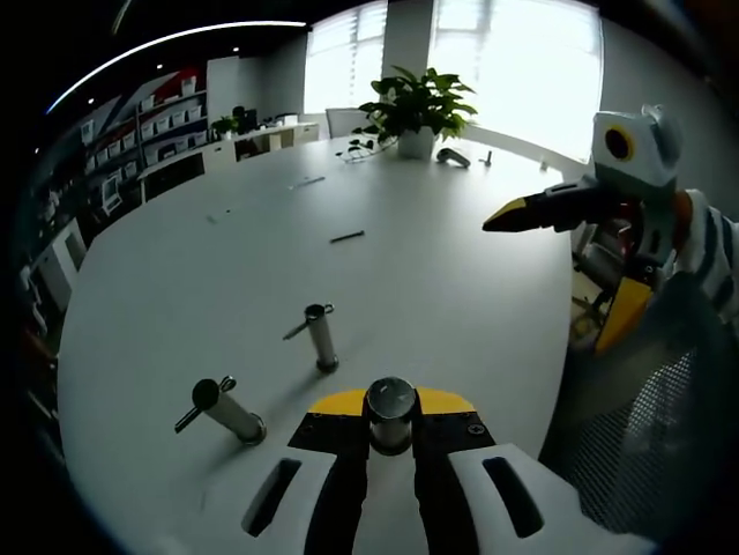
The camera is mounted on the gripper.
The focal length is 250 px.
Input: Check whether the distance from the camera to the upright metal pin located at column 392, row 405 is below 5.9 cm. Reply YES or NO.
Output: NO
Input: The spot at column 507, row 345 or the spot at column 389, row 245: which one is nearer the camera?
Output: the spot at column 507, row 345
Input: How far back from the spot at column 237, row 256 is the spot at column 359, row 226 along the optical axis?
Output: 7.1 cm
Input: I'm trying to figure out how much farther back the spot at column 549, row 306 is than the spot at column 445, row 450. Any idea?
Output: 19.1 cm
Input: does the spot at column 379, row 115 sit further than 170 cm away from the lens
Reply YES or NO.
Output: NO
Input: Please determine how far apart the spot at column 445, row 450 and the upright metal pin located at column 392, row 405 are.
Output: 3.5 cm
